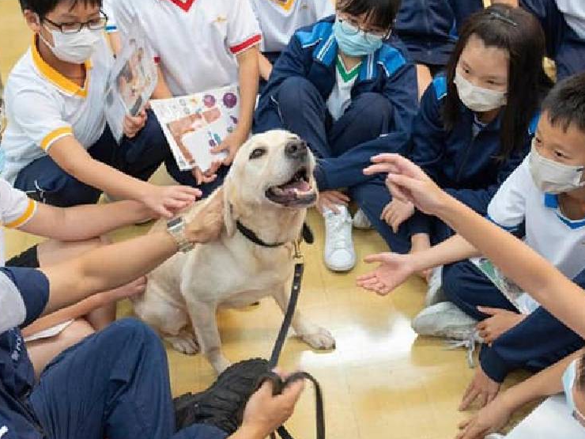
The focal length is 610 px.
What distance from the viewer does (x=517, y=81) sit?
226 cm

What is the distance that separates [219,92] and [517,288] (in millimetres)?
1695

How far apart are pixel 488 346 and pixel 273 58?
2.17 meters

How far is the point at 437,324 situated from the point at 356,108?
112cm

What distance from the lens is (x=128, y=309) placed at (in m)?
2.57

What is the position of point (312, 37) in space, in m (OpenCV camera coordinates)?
(0.10, -0.87, 2.95)

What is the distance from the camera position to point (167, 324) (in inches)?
91.2

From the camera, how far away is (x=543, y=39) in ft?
7.59

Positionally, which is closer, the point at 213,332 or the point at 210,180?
the point at 213,332

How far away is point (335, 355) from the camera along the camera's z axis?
7.66ft

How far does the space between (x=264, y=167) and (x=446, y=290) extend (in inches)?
39.4

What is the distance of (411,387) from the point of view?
2.21 metres

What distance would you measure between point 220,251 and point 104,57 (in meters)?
1.20

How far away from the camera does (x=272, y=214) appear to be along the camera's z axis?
6.33 feet

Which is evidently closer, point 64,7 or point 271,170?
point 271,170

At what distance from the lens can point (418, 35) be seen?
3.49m

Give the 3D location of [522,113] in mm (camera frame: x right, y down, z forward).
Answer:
(877, -404, 2336)

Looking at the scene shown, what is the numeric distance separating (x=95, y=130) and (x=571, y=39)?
2557mm

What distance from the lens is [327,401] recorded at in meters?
2.16

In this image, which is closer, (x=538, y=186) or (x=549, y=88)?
(x=538, y=186)

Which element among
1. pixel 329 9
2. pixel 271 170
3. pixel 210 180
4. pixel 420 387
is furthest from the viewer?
pixel 329 9

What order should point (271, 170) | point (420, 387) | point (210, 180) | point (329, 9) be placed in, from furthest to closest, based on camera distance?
point (329, 9), point (210, 180), point (420, 387), point (271, 170)

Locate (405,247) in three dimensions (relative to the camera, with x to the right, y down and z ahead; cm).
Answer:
(50, 13, 269)
